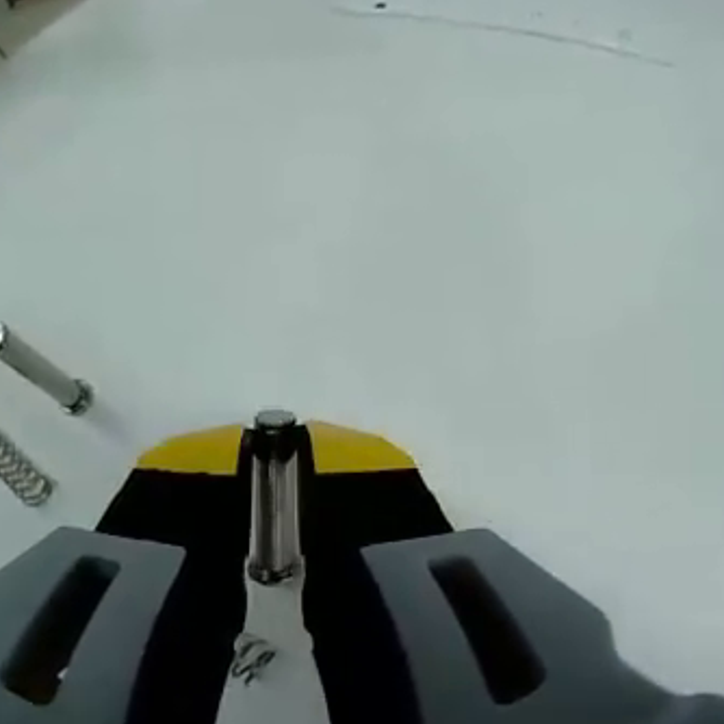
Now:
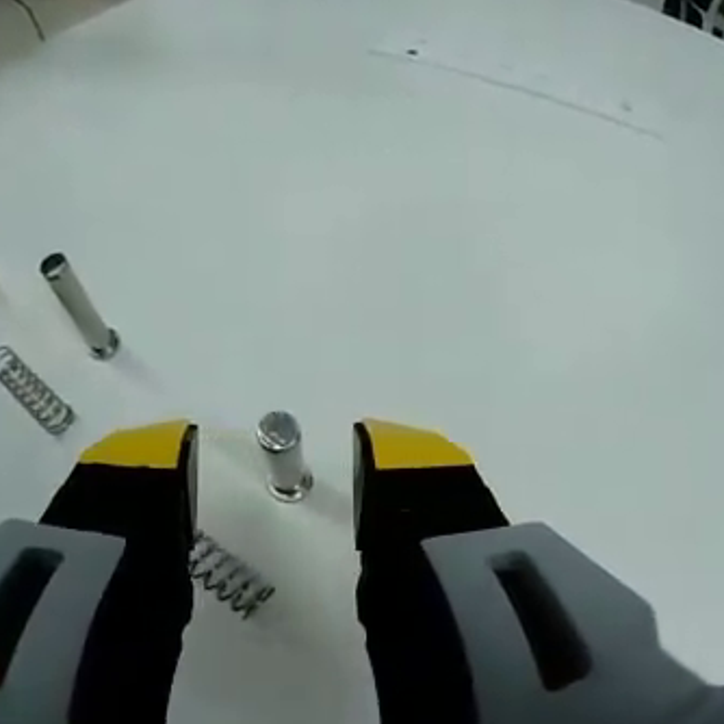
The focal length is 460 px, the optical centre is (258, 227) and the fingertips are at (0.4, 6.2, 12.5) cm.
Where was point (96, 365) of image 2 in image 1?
[70, 421]
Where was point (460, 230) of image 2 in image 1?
[459, 204]
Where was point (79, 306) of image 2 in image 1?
[37, 370]
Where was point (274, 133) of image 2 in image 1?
[242, 122]
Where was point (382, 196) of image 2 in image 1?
[367, 176]
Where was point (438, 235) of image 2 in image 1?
[435, 213]
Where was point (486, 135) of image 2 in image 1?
[477, 87]
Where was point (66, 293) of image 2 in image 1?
[18, 361]
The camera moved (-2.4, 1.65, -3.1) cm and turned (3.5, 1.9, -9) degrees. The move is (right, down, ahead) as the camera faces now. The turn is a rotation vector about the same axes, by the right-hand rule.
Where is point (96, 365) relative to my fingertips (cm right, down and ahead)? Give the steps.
In image 1: (70, 421)
Lens distortion: too large to triangulate
Depth ~ 19.4 cm
Right of the camera ~ -7.4 cm
Down from the camera ~ 6.3 cm
From the fingertips = (right, down, depth) - fingertips = (-7.4, 6.3, 19.4) - (0.4, 6.2, 12.5) = (-7.8, 0.1, 6.9) cm
Would closing now pinch that exact spot? no
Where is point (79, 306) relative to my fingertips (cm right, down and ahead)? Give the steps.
In image 1: (37, 370)
Lens distortion: too large to triangulate
Depth ~ 17.6 cm
Right of the camera ~ -7.3 cm
Down from the camera ~ 3.3 cm
From the fingertips = (right, down, depth) - fingertips = (-7.3, 3.3, 17.6) - (0.4, 6.2, 12.5) = (-7.7, -2.9, 5.1) cm
Would closing now pinch that exact spot? no
